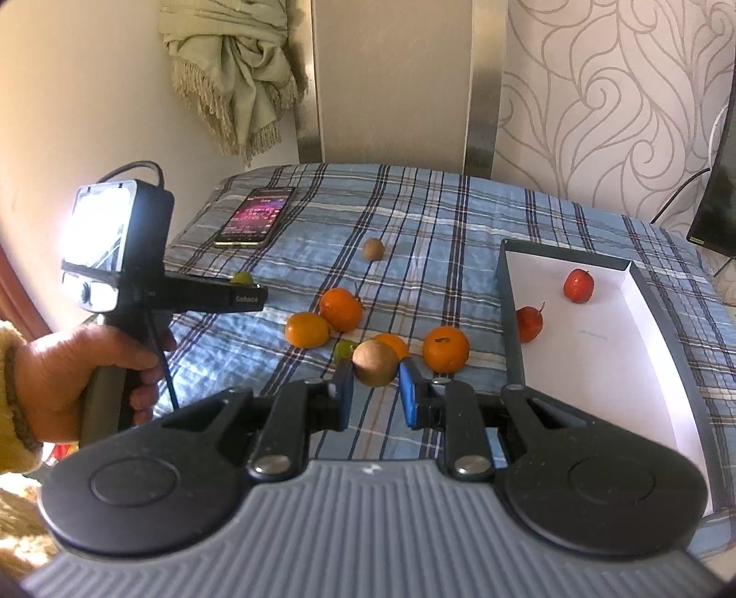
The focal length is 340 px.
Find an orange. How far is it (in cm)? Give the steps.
Position in the image: (340, 308)
Opposite edges: (326, 292), (357, 327)
Apparent size = sqrt((357 - 326)^2 + (327 - 292)^2) = 47 px
Actual size: about 4.0 cm
Distance from the camera = focal length * actual size / apparent size = 340 * 4.0 / 47 = 28.9 cm
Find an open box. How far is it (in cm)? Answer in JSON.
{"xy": [662, 368], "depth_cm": 23.0}
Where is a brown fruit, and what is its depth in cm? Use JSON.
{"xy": [375, 364], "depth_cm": 13.2}
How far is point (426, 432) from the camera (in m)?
0.220
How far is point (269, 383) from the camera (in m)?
0.253
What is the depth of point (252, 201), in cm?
49.2
